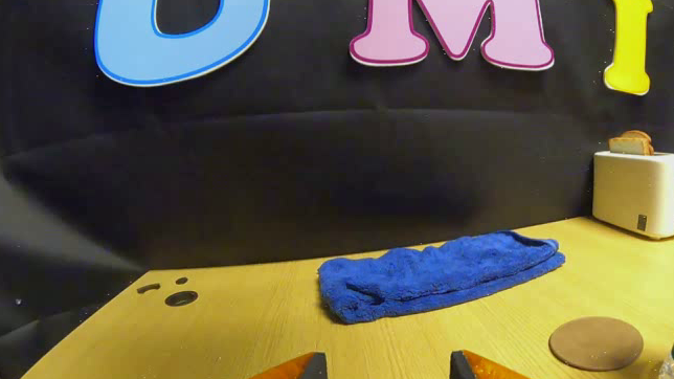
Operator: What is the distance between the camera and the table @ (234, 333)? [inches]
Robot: 13.6 in
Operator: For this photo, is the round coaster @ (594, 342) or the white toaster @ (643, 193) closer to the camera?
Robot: the round coaster
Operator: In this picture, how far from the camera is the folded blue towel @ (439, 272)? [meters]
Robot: 0.391 m
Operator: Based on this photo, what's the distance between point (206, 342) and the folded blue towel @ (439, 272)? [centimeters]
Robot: 30.0 cm
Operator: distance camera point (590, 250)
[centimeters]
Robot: 39.3 cm
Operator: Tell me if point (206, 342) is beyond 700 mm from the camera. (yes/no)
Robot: no
